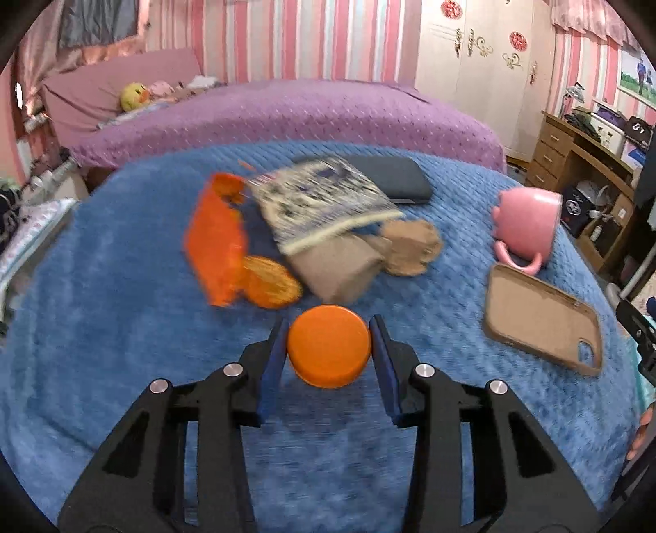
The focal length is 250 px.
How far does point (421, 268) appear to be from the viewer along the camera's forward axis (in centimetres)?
18.3

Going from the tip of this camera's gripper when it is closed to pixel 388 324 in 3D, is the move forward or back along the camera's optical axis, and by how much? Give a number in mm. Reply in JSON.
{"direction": "forward", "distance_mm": 28}

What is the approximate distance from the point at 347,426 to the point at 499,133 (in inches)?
110.97

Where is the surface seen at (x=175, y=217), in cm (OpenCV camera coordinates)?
(-15.7, -4.4, 22.5)

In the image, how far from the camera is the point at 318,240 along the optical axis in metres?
0.163

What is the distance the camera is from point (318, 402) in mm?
121

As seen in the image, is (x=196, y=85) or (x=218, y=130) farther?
(x=196, y=85)

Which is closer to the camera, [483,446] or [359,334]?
[483,446]

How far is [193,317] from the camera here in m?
0.154

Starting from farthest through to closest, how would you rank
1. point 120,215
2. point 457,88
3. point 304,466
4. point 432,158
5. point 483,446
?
point 457,88, point 432,158, point 120,215, point 304,466, point 483,446

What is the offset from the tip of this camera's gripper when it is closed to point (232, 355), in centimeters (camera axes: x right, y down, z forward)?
(-5.7, 2.2, 0.8)

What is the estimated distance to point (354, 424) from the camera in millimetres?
112

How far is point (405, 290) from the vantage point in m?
0.179

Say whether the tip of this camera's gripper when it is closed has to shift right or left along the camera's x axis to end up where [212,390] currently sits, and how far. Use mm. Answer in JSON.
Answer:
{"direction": "left", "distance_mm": 34}

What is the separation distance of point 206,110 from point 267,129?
1.133 feet

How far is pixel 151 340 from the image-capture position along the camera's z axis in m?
0.136

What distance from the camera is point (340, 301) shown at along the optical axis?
163 mm

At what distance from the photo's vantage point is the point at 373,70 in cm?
208.9

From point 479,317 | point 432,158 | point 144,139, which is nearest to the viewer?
point 479,317

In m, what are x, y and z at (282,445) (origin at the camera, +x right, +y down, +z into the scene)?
(-0.023, 0.094, 0.102)

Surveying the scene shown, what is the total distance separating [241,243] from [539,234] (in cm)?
24.8

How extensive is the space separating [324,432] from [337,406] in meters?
0.017

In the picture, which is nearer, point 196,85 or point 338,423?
point 338,423

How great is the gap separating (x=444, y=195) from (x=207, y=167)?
30.4 centimetres

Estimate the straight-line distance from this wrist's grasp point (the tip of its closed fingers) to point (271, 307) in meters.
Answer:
0.046

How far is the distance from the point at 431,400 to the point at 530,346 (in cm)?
14.3

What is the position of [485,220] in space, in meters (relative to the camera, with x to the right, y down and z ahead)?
(0.183, -0.047, 0.251)
